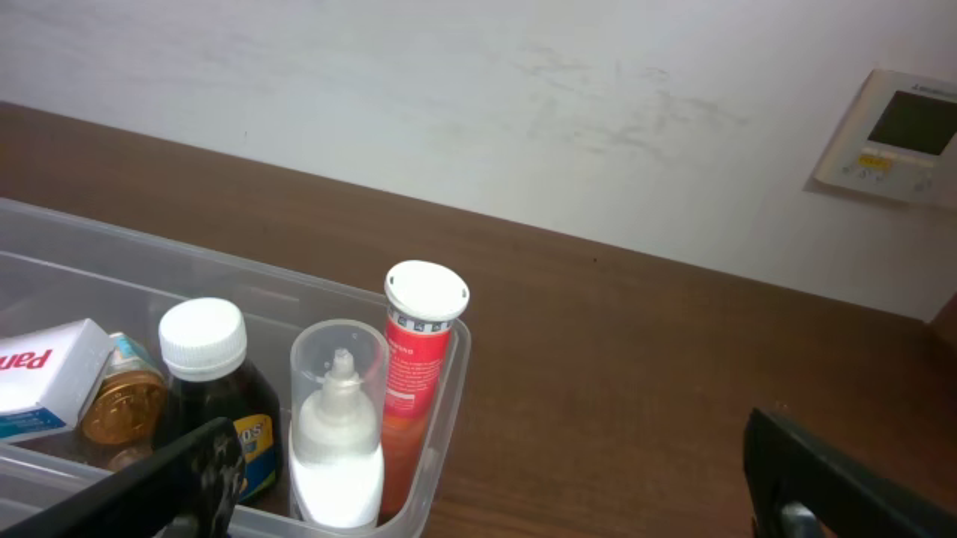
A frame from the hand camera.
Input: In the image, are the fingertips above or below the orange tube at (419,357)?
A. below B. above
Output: A. below
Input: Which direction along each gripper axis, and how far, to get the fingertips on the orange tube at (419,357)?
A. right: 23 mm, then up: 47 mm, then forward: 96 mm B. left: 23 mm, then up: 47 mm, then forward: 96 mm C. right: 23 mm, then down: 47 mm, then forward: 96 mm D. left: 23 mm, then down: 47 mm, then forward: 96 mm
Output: D. left: 23 mm, then down: 47 mm, then forward: 96 mm
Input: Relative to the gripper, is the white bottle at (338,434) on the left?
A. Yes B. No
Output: A. Yes
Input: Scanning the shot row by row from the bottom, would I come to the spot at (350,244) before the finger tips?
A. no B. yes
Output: A. no
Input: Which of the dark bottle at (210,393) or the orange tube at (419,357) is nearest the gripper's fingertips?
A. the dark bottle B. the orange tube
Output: B. the orange tube
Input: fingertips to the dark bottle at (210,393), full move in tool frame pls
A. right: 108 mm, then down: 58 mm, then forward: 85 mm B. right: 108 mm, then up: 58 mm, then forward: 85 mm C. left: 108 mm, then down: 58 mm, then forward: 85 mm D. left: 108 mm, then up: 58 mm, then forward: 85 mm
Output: C. left: 108 mm, then down: 58 mm, then forward: 85 mm
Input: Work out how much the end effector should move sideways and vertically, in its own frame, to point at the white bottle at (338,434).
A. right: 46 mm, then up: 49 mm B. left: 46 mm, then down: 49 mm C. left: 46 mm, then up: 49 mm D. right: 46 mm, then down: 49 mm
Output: B. left: 46 mm, then down: 49 mm
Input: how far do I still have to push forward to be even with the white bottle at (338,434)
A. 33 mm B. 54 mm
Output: B. 54 mm
